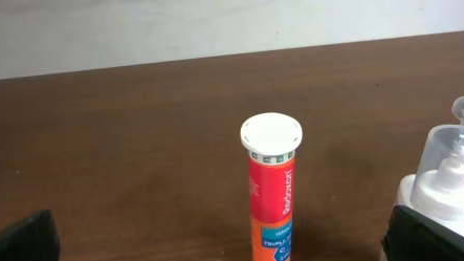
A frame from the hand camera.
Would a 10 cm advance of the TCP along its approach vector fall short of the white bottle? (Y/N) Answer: N.
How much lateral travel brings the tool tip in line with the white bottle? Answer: Right: 12.0 cm.
